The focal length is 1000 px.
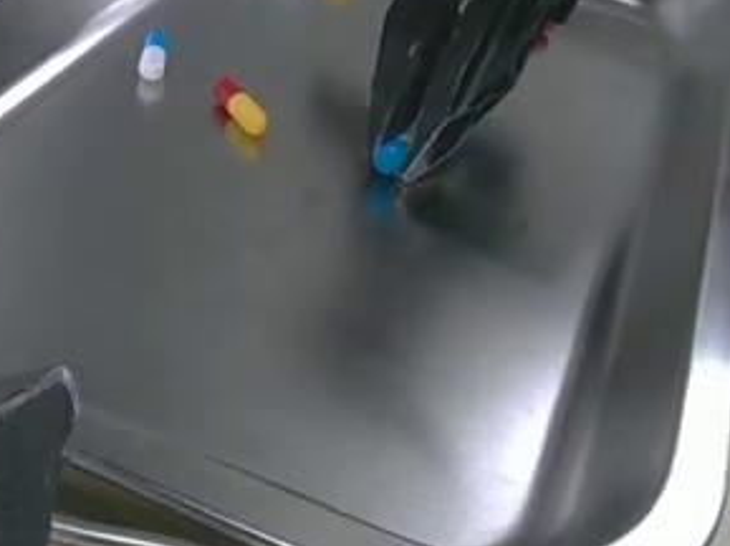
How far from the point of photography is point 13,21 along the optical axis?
26.4 centimetres

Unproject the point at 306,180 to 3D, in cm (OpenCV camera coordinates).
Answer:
(-1.5, -2.3, 25.2)

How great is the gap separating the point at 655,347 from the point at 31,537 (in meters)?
0.154

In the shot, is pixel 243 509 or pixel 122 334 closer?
pixel 243 509

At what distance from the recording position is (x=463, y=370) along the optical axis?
211mm

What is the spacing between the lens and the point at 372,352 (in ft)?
0.690

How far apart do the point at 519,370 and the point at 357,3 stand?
16.7 centimetres

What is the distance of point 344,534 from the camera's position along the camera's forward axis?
14.6 cm

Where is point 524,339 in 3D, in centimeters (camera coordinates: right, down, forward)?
(3.5, 1.5, 22.1)

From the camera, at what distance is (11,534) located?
80 mm

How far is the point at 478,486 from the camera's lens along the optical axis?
18.7 centimetres

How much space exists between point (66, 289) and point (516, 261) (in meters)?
0.105

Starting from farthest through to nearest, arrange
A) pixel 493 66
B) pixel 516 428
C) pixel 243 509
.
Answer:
pixel 493 66
pixel 516 428
pixel 243 509

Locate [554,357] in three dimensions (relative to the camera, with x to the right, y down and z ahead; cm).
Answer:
(4.1, 1.9, 21.8)

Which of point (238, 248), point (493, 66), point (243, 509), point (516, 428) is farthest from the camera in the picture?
point (493, 66)

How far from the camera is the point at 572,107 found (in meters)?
0.304

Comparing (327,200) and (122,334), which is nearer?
(122,334)

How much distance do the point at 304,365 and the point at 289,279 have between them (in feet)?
0.087

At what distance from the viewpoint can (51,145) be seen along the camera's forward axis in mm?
244

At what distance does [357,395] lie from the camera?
200mm

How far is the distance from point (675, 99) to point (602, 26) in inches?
2.22

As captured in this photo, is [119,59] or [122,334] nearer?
[122,334]

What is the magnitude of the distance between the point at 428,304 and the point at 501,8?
3.36 inches
